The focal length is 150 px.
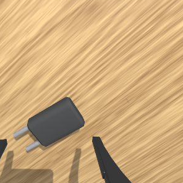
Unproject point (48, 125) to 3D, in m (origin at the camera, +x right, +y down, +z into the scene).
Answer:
(-0.038, 0.030, 0.124)

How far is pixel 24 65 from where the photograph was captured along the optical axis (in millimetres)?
118

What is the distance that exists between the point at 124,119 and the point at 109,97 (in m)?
0.030

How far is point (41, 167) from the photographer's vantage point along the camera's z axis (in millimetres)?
157

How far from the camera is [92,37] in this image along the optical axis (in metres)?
0.122

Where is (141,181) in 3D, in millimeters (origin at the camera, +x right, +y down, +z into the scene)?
(58, 107, 189)

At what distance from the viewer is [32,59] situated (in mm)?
118

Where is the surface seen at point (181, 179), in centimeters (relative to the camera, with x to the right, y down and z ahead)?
(10.6, 10.6, 19.8)

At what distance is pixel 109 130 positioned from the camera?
0.156m

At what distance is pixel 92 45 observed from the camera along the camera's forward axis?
12.4 centimetres

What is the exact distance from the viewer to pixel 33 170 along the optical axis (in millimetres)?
157

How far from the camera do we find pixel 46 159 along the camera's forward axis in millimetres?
155

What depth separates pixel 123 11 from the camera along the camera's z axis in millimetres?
120
